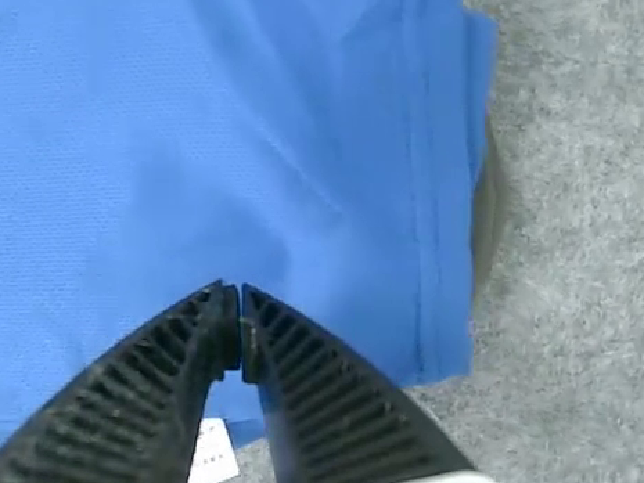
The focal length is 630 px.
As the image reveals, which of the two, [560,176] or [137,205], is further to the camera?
[560,176]

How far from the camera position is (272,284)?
0.171m

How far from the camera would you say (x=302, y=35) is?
159 millimetres

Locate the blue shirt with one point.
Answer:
[162, 118]

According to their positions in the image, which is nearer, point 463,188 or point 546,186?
point 463,188

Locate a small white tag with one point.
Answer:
[209, 450]

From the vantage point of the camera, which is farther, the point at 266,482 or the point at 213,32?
the point at 266,482

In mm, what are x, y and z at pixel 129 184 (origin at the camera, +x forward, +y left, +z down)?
(169, 53, -16)

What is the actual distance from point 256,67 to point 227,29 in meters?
0.012

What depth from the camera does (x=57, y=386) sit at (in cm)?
17.5

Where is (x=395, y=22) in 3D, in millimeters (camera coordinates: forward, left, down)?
(158, -18, -55)

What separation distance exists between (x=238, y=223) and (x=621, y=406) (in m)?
0.184

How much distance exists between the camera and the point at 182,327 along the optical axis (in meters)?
0.117

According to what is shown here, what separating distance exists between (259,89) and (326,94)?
0.057 ft

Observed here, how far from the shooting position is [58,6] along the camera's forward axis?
0.526 feet

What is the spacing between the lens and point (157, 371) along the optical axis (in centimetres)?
10.1

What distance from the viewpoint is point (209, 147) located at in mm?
166

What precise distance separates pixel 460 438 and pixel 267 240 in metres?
0.139

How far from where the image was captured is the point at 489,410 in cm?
25.8
